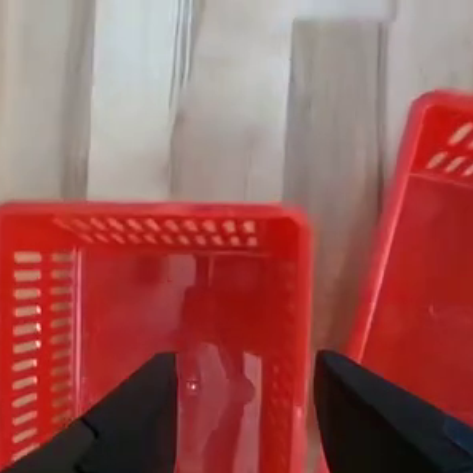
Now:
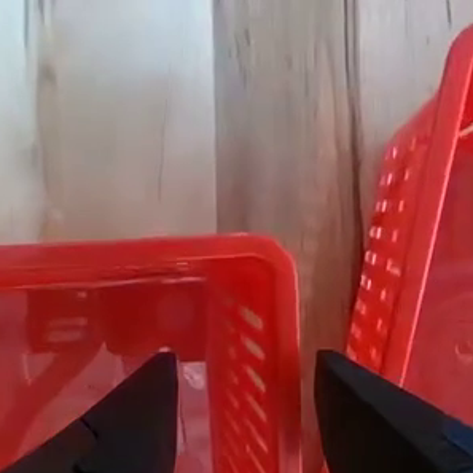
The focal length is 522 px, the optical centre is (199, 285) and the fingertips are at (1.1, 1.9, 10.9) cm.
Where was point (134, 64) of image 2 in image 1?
[236, 115]
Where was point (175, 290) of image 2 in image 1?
[241, 260]
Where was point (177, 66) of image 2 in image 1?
[263, 117]
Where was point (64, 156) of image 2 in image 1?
[185, 171]
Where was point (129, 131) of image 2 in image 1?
[228, 157]
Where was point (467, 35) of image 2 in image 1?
[415, 99]
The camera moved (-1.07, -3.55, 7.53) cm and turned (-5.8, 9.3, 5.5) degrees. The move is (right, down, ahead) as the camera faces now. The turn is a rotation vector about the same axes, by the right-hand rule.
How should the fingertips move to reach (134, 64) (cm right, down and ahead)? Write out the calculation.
Same point in image 1: (236, 115)
Lens distortion: small
Without the rotation = (236, 115) rotated by (5.8, -9.3, -5.5) degrees = (131, 55)
Shift in y = 55 − 64 = -9 px, too small to triangulate
Depth ≈ 14.6 cm
Right of the camera = (x − centre x) × depth / focal length = (134 − 199) × 14.6 / 522 = -1.8 cm
Down from the camera = (y − centre y) × depth / focal length = (64 − 285) × 14.6 / 522 = -6.2 cm
From the fingertips = (right, down, depth) − fingertips = (-1.8, -6.2, 14.6) − (1.1, 1.9, 10.9) = (-2.9, -8.1, 3.7) cm
Would the fingertips close on that exact spot? no
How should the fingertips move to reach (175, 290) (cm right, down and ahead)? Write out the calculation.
Same point in image 1: (241, 260)
Lens distortion: small
Without the rotation = (241, 260) rotated by (5.8, -9.3, -5.5) degrees = (151, 207)
Shift in y = 207 − 290 = -83 px
Pixels from centre = 207 − 285 = -78 px
Depth = (focal length × move down − pixels from centre × move ahead) / shift = (522 × (-3.55) − (-78) × 7.53) / (-83) = (-1853.1 − (-587.34)) / (-83) = -1265.76 / (-83) = 15.3 cm
Right of the camera = (x − centre x) × depth / focal length = (175 − 199) × 15.3 / 522 = -0.7 cm
Down from the camera = (y − centre y) × depth / focal length = (290 − 285) × 15.3 / 522 = 0.1 cm
From the fingertips = (right, down, depth) − fingertips = (-0.7, 0.1, 15.3) − (1.1, 1.9, 10.9) = (-1.8, -1.8, 4.4) cm
Would the fingertips close on that exact spot? no
